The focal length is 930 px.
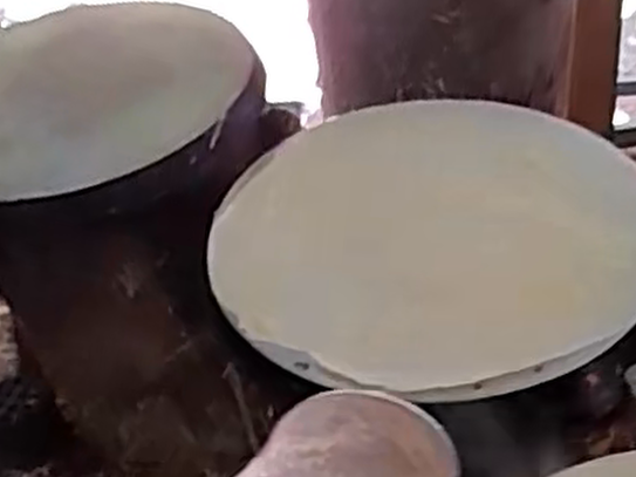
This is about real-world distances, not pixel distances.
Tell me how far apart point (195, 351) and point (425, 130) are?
1.306 feet

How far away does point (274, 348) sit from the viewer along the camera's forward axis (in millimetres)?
729

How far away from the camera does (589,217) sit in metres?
0.805

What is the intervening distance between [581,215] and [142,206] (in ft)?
1.376

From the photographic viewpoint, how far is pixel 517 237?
80.0cm

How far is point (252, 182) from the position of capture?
2.864 feet

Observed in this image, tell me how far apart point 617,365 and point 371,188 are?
27.9cm

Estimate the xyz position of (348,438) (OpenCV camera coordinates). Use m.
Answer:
(0.017, 0.105, 0.478)

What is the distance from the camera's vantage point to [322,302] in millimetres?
772

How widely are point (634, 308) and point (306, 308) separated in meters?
0.266

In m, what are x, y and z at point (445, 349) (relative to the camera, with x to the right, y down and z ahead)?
(0.104, 0.090, 0.739)

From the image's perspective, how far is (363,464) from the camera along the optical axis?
0.485 m

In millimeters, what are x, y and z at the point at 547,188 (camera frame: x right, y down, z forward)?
(207, -44, 828)

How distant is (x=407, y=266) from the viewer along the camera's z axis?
0.795 meters

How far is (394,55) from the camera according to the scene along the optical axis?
1.231 meters

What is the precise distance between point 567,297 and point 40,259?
0.570 meters

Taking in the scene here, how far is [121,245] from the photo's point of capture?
3.234 ft

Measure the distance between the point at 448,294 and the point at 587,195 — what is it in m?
0.163
